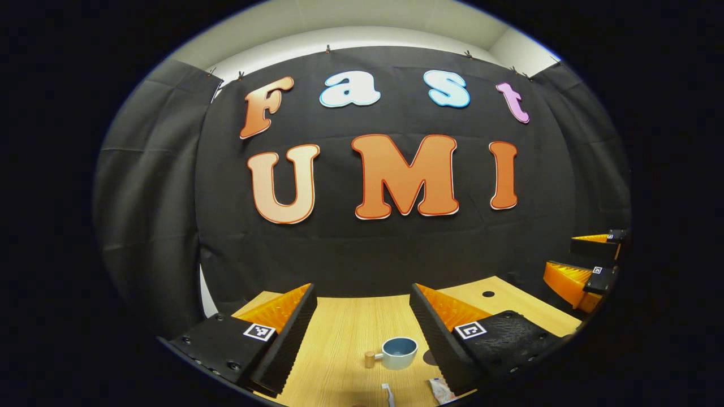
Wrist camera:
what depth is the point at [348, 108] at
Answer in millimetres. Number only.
606
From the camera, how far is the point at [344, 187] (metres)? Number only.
0.572
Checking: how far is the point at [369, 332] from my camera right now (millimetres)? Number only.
382
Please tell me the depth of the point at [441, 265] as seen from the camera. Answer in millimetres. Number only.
569
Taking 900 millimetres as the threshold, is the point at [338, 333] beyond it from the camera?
nope
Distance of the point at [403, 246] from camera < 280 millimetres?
nope
